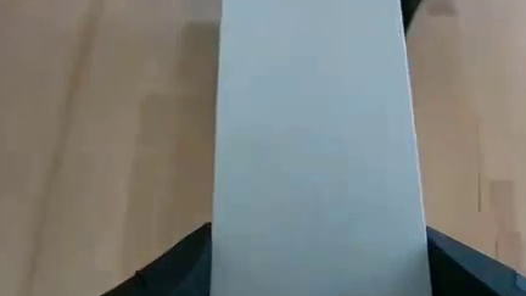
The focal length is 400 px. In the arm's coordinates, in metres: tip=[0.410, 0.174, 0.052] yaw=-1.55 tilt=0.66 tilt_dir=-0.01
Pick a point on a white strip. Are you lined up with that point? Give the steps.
White strip: pixel (319, 178)
Going straight down, the gripper lands at: (327, 246)
Error right in the picture: about -0.004 m
Error up in the picture: about 0.012 m
Picture right, in the arm's axes = (cos(yaw), sin(yaw)) = (cos(-1.55), sin(-1.55)) = (0.021, -1.000)
Picture up, in the arm's axes = (-sin(yaw), cos(yaw)) = (1.000, 0.021)
Move = error right * picture right + error up * picture up = -0.004 * (0.021, -1.000) + 0.012 * (1.000, 0.021) = (0.012, 0.004) m
Goal = tip + move = (0.410, 0.174) + (0.012, 0.004) = (0.422, 0.178) m
Distance to move = sqrt(0.012^2 + 0.004^2) = 0.013 m
Lined up (within 0.02 m)? 0.013 < 0.02, so yes
